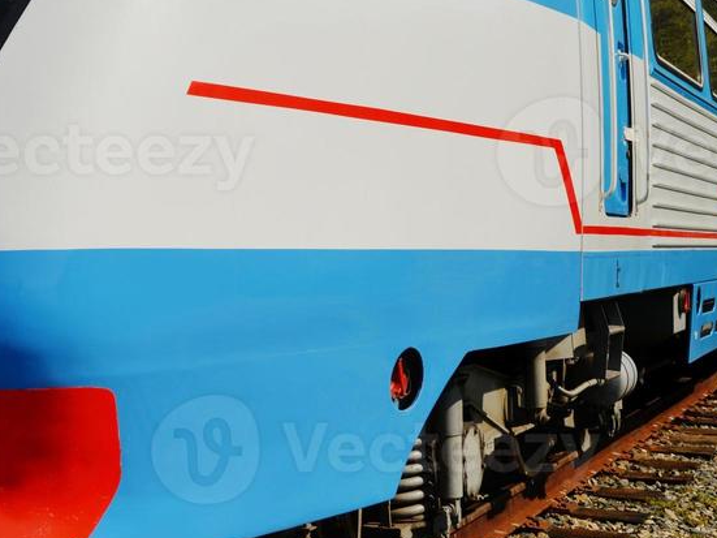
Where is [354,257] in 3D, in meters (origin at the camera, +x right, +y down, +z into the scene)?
(-0.01, -0.03, 3.34)

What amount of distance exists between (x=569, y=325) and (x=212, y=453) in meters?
2.08

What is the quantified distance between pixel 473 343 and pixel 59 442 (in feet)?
5.27

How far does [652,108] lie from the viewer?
5.86 m

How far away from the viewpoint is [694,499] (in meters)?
7.12

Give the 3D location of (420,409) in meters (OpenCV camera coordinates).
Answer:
(0.18, 0.41, 3.72)

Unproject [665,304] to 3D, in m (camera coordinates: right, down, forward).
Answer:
(1.63, 0.18, 6.72)

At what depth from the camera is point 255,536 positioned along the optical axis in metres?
3.18

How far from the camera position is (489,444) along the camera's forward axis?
4.74 m

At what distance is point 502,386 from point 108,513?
2181 mm

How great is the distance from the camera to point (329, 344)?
3.27 m

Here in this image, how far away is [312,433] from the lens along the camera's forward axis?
3.26 metres

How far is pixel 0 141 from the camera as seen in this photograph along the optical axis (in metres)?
2.60

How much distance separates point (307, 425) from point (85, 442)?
2.35 feet

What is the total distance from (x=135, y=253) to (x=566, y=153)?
227cm

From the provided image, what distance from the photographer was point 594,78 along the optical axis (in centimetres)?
494

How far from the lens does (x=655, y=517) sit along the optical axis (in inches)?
261
